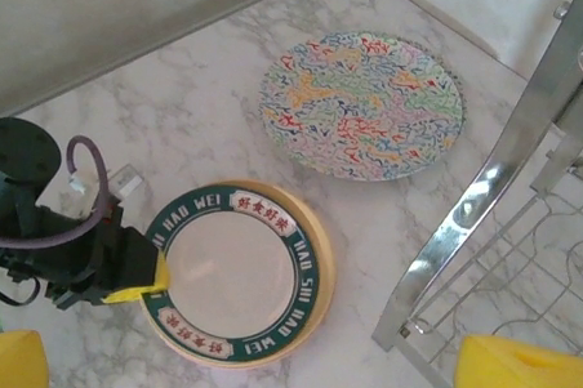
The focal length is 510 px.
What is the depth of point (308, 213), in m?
0.54
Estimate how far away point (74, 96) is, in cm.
71.7
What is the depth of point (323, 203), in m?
0.59
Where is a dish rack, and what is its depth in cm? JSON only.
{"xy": [561, 275], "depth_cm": 51.3}
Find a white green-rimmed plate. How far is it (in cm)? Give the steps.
Pixel: (249, 293)
Edge pixels: (231, 366), (247, 183)
Size in the image = √((247 − 231)² + (366 − 183)²) = 184 px
Actual size ≈ 18.9 cm
Distance from the camera = focal length × actual size / size in the image = 510 × 18.9 / 184 = 52.4 cm
